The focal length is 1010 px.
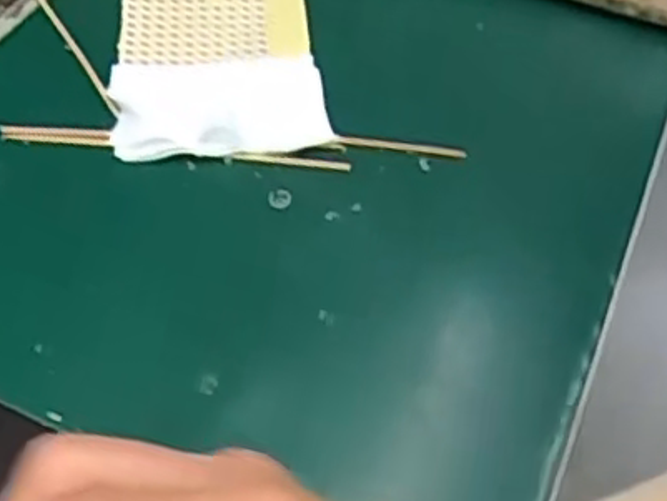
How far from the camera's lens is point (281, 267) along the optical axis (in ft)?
1.35

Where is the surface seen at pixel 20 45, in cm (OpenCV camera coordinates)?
(-15.1, -9.9, 47.9)

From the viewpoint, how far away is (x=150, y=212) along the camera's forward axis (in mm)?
411

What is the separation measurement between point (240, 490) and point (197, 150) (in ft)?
0.78

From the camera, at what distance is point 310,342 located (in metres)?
0.41

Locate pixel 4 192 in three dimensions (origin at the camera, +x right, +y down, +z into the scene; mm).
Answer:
(-137, -24, 413)

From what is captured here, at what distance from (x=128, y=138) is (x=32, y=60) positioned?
0.08 meters

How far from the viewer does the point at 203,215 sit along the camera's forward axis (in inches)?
16.25

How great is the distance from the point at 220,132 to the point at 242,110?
0.01 m

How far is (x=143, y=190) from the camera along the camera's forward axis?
41.6cm

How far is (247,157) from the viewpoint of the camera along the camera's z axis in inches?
16.83

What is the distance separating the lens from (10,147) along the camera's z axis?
426 millimetres

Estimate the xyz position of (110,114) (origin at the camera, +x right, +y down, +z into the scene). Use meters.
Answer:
(-0.098, -0.060, 0.438)

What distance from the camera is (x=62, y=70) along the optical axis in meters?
0.47

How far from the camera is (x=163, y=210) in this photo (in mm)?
411

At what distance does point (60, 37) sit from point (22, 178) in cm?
9.5
